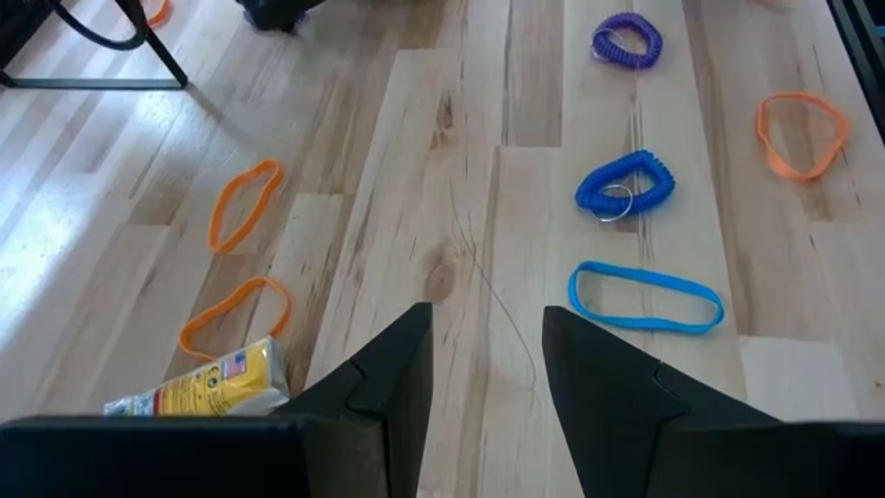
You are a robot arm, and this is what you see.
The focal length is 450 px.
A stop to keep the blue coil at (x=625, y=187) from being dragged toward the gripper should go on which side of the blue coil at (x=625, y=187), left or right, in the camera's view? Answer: left
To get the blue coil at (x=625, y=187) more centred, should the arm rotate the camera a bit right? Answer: yes
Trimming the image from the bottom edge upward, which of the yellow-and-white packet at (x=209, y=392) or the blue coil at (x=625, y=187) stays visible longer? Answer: the blue coil
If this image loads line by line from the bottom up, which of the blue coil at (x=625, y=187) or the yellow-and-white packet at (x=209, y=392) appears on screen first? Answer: the yellow-and-white packet
